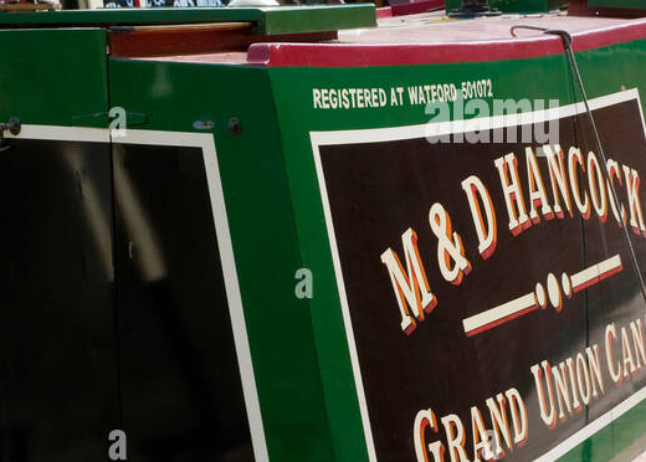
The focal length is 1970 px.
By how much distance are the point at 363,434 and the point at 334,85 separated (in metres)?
0.73

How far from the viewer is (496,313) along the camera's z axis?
4699mm

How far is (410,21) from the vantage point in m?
7.50

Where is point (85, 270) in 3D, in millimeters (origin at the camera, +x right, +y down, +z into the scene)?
(-473, 78, 3990)

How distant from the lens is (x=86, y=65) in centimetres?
394

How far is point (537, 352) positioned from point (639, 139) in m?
1.31

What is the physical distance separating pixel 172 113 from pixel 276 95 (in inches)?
8.2

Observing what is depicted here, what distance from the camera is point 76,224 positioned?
399cm

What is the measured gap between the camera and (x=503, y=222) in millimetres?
4840

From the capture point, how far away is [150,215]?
3948 millimetres

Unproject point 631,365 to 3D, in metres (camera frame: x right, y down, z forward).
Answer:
(0.90, 0.39, 5.69)

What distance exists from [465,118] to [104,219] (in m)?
1.08

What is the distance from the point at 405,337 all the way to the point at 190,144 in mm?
691

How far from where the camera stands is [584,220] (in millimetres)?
5381

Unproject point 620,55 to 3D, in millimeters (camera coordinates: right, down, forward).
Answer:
(908, -537, 5964)

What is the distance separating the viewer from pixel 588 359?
531cm

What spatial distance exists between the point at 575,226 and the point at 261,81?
1.65 m

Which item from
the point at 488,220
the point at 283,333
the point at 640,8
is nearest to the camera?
the point at 283,333

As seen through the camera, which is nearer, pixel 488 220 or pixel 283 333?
pixel 283 333

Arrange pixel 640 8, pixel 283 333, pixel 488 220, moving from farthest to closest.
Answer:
pixel 640 8 → pixel 488 220 → pixel 283 333

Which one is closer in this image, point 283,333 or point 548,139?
point 283,333

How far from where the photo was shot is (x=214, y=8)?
14.0ft

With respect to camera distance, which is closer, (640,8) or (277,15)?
(277,15)
